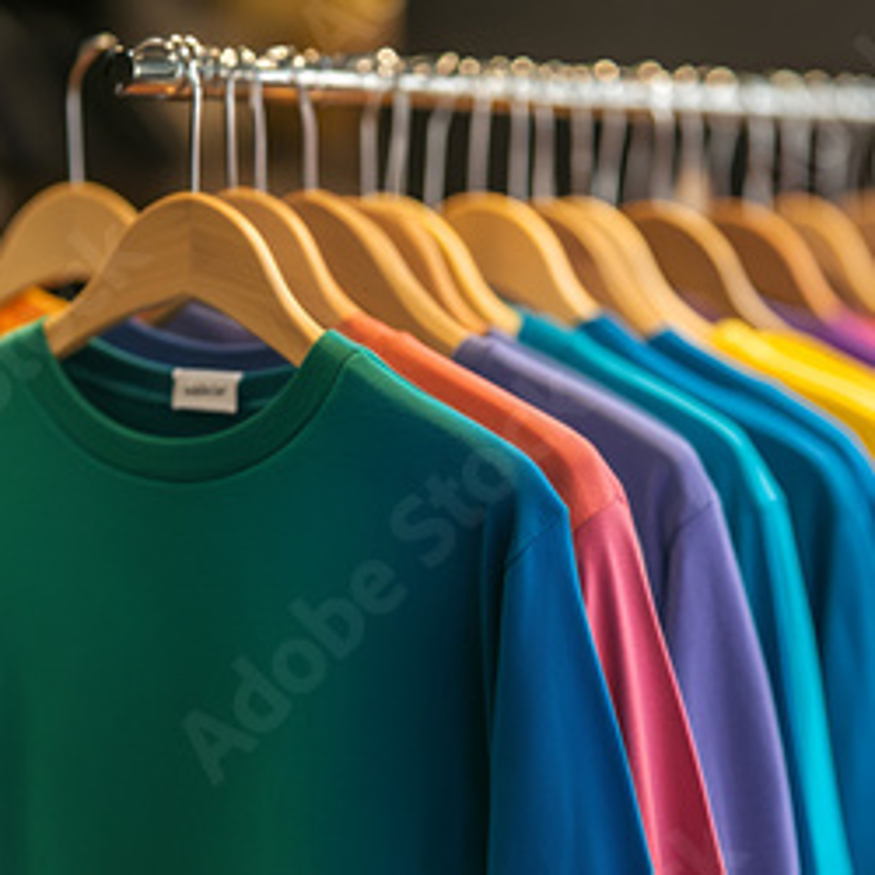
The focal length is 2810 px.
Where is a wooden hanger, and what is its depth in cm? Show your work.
Position in the image: (187, 274)
Edges: (47, 320), (281, 278)
Apparent size = √((281 - 47)² + (320 - 278)²) = 238 px
True size ≈ 16.1 cm
Distance from the camera = focal length · true size / apparent size = 2810 · 16.1 / 238 = 190.1 cm
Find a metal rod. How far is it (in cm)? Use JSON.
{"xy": [512, 89], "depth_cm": 224.1}
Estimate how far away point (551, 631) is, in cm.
173.4
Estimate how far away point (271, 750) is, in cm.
183.1
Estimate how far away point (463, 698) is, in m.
1.794
